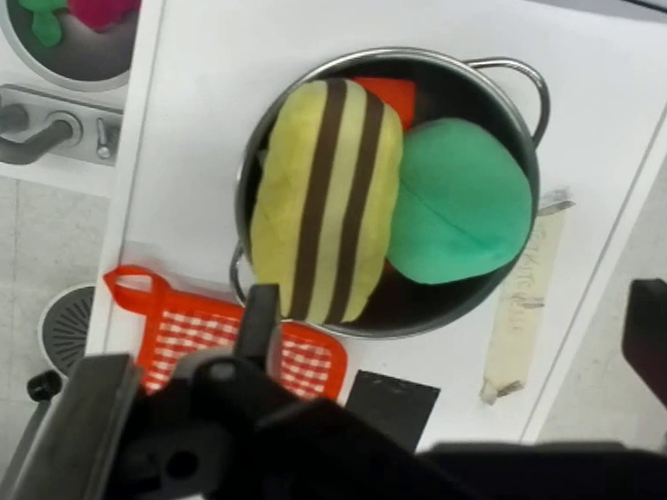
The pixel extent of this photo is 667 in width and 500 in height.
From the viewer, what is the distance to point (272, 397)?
4.12 inches

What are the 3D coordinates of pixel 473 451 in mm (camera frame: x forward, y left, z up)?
(96, -21, -30)

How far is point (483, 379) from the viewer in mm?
343

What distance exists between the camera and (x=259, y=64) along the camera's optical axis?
28.3 centimetres

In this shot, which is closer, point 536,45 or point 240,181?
point 240,181

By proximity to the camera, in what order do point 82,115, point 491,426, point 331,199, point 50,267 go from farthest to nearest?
point 50,267 → point 82,115 → point 491,426 → point 331,199

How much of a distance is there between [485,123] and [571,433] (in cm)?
132.9

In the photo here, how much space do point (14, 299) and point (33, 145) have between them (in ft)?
2.539

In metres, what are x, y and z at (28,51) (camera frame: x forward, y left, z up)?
(0.626, 0.300, 0.196)

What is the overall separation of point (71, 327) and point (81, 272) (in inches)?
4.19

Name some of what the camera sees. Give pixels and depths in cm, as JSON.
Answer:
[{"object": "silver pot", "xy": [412, 304], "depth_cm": 27.5}, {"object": "sink", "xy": [3, 15], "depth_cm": 61.7}, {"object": "green plush toy", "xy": [464, 200], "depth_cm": 23.0}]

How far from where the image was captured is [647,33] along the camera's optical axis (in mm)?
284

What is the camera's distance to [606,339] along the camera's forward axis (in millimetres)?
1321

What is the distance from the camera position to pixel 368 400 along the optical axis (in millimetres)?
343

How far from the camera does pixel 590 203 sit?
12.26 inches

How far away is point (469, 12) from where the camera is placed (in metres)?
0.280

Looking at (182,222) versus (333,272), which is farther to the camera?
(182,222)

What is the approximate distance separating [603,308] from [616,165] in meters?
1.082
